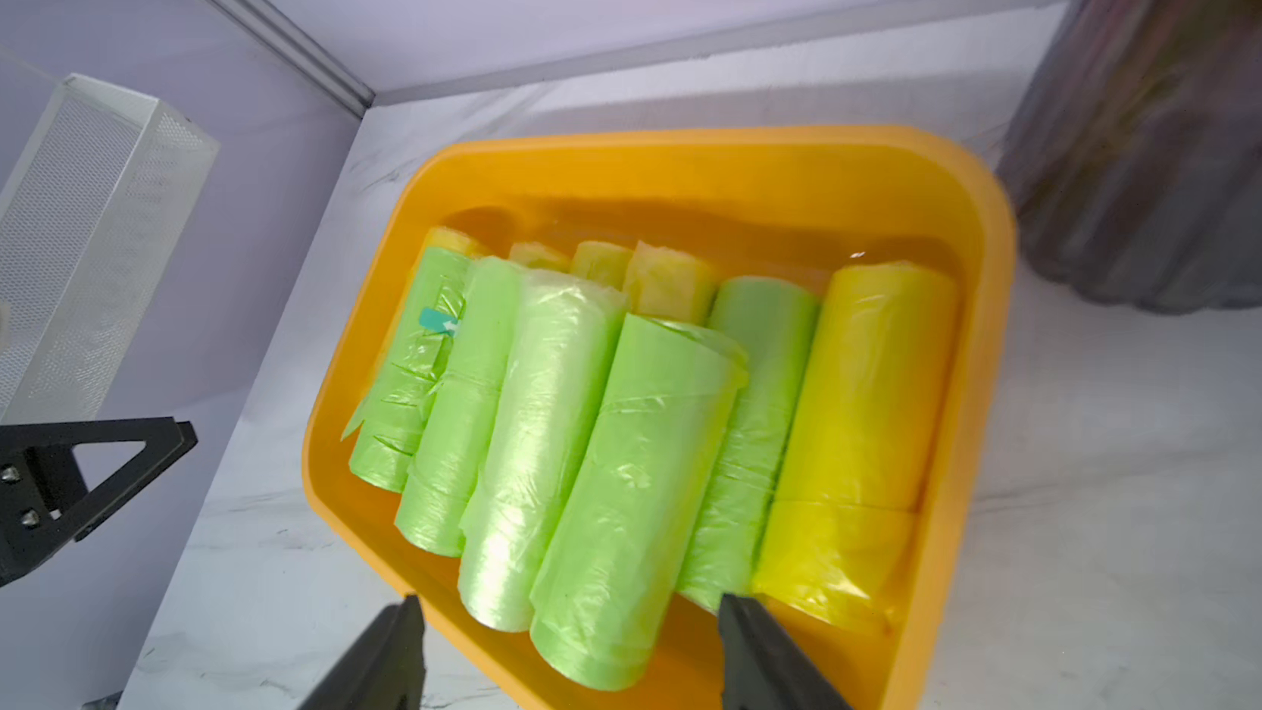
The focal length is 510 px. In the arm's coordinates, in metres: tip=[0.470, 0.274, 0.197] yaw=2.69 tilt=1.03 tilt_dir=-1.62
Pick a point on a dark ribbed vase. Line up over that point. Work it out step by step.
Dark ribbed vase: pixel (1168, 129)
Going straight down, the gripper lands at: (784, 616)
Gap right in the image: about 0.140 m
Gap up in the image: about 0.115 m
Image right, in the arm's axes = (cos(yaw), sin(yaw)) = (cos(2.69), sin(2.69)) = (-0.900, 0.436)
Image up, in the arm's axes = (-sin(yaw), cos(yaw)) = (-0.436, -0.900)
Move = gap right * image right + gap up * image up = 0.140 * (-0.900, 0.436) + 0.115 * (-0.436, -0.900) = (-0.176, -0.042) m
New position = tip + move = (0.470, 0.274) + (-0.176, -0.042) = (0.294, 0.232) m
Distance to move = sqrt((-0.176)^2 + (-0.042)^2) = 0.181 m
Lined up before the move (within 0.02 m)? 0.181 >= 0.02, so no
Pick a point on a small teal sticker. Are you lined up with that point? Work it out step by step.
Small teal sticker: pixel (436, 320)
Going straight down, the gripper lands at: (784, 616)
Gap right in the image: about -0.136 m
Gap up in the image: about 0.132 m
Image right, in the arm's axes = (cos(yaw), sin(yaw)) = (cos(2.69), sin(2.69)) = (-0.900, 0.436)
Image up, in the arm's axes = (-sin(yaw), cos(yaw)) = (-0.436, -0.900)
Move = gap right * image right + gap up * image up = -0.136 * (-0.900, 0.436) + 0.132 * (-0.436, -0.900) = (0.065, -0.178) m
New position = tip + move = (0.470, 0.274) + (0.065, -0.178) = (0.535, 0.096) m
Distance to move = sqrt(0.065^2 + (-0.178)^2) = 0.189 m
Lined up (within 0.02 m)? 0.189 >= 0.02, so no
